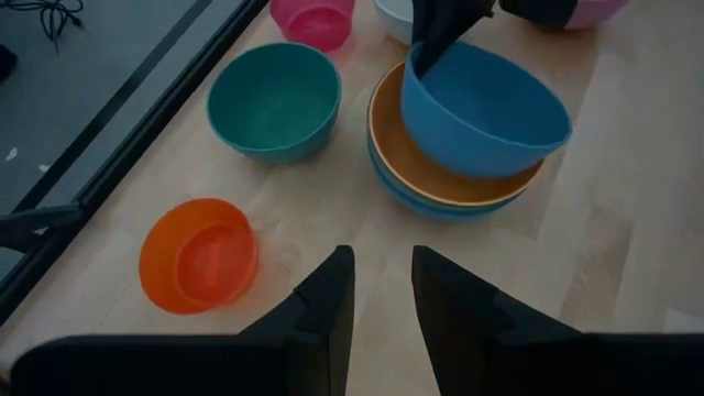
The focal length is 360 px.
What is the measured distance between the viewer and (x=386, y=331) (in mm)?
349

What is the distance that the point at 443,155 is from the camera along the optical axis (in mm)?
290

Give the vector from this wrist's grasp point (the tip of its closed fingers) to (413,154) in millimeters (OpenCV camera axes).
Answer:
(48, -66, 248)

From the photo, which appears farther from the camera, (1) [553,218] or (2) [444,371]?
(1) [553,218]

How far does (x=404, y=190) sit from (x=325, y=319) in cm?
26.0

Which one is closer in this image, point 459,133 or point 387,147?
point 459,133

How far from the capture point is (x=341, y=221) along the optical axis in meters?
0.397

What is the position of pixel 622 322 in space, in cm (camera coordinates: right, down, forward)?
(25.6, 11.6, 33.7)

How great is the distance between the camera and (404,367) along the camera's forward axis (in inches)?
13.22

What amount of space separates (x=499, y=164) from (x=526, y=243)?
13.6 cm

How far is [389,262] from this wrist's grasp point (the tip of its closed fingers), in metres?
0.271

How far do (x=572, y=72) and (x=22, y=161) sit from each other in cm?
178.4

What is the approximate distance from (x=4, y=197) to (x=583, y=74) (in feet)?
5.855

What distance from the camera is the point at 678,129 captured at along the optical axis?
1.351 feet

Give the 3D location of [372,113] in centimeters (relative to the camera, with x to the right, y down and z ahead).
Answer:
(1.6, -8.1, 32.9)

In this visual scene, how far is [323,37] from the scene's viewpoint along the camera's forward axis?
0.499 meters

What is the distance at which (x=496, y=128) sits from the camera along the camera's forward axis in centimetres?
36.0

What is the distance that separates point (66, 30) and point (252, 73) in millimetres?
1808

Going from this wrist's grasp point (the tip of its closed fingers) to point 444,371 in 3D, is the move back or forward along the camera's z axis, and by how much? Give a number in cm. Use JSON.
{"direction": "back", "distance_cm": 2.8}

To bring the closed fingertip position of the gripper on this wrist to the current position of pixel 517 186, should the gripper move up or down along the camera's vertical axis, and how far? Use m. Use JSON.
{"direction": "up", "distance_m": 0.032}

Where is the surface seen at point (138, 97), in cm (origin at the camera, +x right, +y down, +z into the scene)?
(-87.6, -42.0, 142.7)

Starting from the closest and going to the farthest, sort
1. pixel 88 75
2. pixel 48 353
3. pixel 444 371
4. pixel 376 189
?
pixel 48 353
pixel 444 371
pixel 376 189
pixel 88 75

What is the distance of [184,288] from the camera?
377 mm

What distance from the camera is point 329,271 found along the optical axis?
0.285 feet

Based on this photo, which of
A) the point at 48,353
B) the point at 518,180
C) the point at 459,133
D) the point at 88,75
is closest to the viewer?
the point at 48,353

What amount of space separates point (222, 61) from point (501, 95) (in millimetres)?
380

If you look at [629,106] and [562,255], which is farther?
[629,106]
